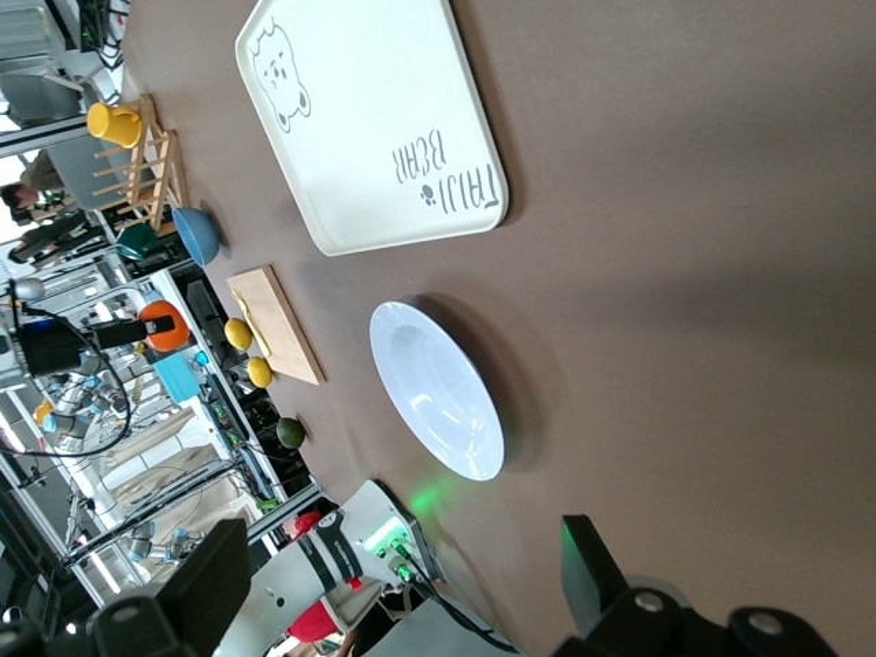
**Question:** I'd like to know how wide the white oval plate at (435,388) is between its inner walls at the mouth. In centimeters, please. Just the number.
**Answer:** 19

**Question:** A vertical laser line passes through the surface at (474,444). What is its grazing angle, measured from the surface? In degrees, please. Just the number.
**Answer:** 65

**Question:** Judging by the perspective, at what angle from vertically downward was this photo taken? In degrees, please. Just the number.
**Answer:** 62

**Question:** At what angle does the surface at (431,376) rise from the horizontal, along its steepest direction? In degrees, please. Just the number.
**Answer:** 7

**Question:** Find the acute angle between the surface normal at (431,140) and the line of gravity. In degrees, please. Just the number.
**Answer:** 0

